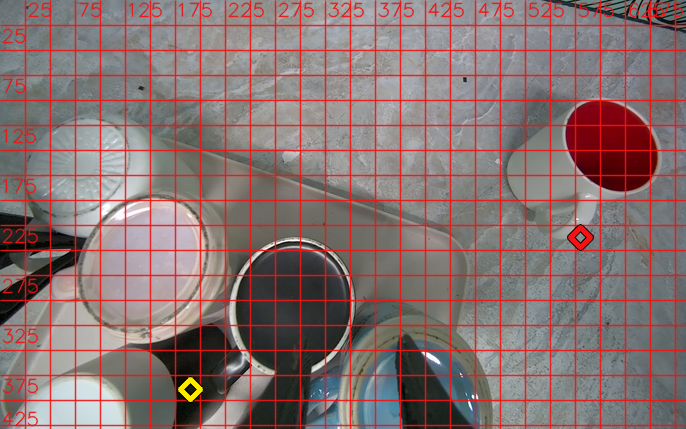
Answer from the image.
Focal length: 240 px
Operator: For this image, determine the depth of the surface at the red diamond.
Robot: 0.279 m
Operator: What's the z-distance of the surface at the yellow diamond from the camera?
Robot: 0.178 m
